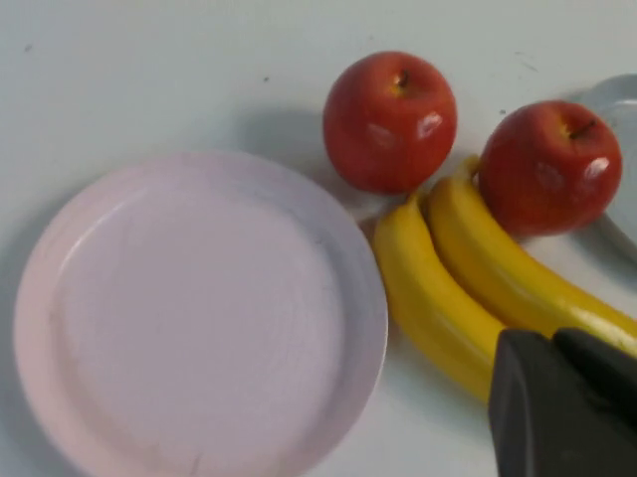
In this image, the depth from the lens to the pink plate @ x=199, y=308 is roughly 32.4 cm.
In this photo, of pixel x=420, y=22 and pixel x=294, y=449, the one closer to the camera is pixel x=294, y=449.
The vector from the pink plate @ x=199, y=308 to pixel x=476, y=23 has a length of 35.5 cm.
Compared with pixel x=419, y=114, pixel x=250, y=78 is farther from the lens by 9.3 cm.
